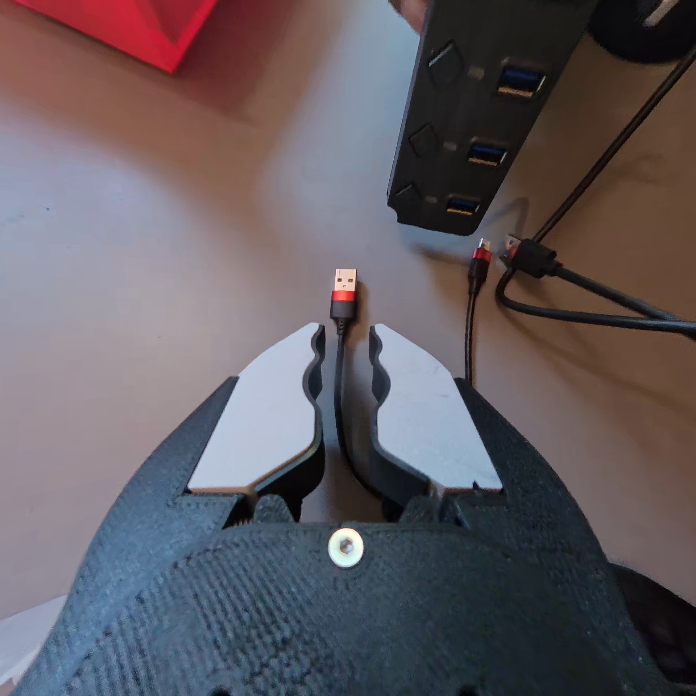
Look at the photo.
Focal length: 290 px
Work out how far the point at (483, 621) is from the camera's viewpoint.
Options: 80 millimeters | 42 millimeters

42 millimeters

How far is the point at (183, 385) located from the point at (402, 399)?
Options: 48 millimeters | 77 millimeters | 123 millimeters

123 millimeters

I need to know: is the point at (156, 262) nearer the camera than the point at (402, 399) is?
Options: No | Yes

No

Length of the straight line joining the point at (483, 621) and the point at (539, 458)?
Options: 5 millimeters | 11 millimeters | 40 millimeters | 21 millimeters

40 millimeters

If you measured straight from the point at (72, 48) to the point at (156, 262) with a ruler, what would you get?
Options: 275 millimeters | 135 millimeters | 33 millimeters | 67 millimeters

135 millimeters

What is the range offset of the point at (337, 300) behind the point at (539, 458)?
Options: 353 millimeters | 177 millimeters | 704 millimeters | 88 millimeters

88 millimeters

